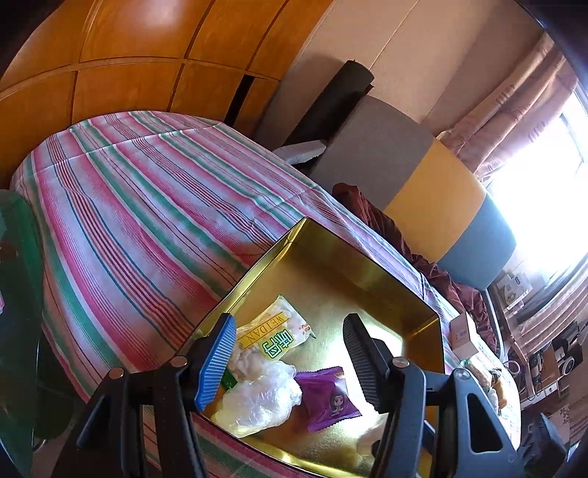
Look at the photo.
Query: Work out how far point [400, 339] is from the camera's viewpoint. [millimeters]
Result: 301 mm.
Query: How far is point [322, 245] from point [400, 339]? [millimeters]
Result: Straight line: 192 mm.
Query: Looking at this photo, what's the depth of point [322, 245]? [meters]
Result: Point [322, 245] sits about 0.323 m away.
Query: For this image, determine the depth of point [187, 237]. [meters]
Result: 0.256 m or so.
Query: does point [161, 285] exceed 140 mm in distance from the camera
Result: Yep
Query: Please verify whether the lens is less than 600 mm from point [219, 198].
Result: Yep
